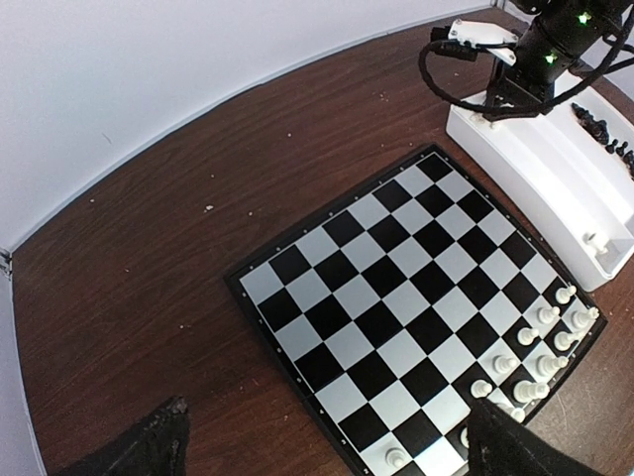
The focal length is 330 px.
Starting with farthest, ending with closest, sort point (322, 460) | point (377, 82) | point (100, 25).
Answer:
1. point (377, 82)
2. point (100, 25)
3. point (322, 460)

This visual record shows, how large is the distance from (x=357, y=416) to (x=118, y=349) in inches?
10.38

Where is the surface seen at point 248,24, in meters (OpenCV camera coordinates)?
(-0.115, -0.330, 0.409)

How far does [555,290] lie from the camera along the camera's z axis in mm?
273

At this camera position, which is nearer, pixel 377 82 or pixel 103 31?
pixel 103 31

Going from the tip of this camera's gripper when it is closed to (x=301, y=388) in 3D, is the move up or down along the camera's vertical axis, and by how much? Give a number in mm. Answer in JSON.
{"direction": "down", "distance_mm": 66}

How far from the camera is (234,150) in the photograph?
41.4cm

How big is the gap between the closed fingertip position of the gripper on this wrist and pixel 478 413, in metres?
0.046

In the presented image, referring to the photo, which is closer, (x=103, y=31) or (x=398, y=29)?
(x=103, y=31)

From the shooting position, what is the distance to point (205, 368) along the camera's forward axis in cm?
29.4

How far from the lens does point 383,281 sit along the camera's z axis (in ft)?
0.979

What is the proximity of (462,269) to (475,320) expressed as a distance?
0.166ft

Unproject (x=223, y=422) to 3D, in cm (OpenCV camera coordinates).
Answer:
(-9.5, 16.2, 27.0)

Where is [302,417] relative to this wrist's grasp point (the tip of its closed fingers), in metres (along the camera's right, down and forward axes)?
(-0.021, 0.096, 0.174)

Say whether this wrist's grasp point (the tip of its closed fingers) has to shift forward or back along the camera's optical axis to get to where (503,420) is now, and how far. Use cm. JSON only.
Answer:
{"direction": "back", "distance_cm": 2.0}

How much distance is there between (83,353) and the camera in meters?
0.310

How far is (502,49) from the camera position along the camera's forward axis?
26.4cm

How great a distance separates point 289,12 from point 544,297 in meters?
0.511

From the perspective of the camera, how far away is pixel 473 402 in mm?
241

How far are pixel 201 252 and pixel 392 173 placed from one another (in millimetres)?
226

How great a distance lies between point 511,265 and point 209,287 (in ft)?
1.002

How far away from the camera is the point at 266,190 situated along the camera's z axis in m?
0.377

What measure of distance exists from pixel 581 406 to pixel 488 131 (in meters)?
0.343

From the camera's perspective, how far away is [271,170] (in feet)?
1.282

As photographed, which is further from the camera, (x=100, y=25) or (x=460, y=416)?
(x=100, y=25)

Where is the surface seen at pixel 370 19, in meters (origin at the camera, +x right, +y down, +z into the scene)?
(0.081, -0.410, 0.501)

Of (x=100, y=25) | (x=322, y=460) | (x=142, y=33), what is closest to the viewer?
(x=322, y=460)
